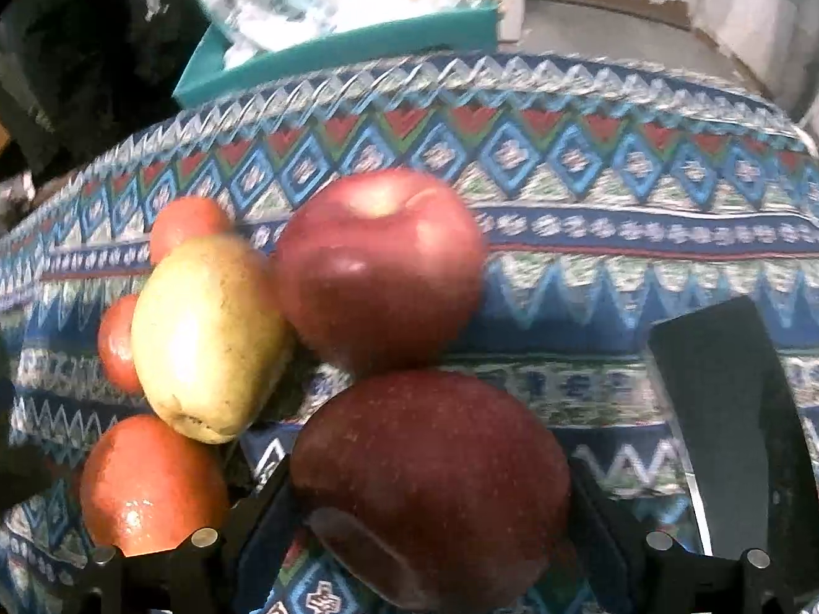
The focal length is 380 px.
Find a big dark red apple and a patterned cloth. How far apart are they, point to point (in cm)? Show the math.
Big dark red apple: at (380, 260), depth ≈ 10.1 cm
Patterned cloth: at (631, 196), depth ≈ 16.3 cm
Offset in the image plane ≈ 13.0 cm
Depth offset = 16.3 - 10.1 = 6.2 cm
Straight-line distance = √(offset in the image plane² + depth offset²) = √(13.0² + 6.2²) = 14.4 cm
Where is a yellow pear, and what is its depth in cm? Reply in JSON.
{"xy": [212, 341], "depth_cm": 10.0}
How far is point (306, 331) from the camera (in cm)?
11.3
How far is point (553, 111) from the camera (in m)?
0.167
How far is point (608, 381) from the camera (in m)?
0.146
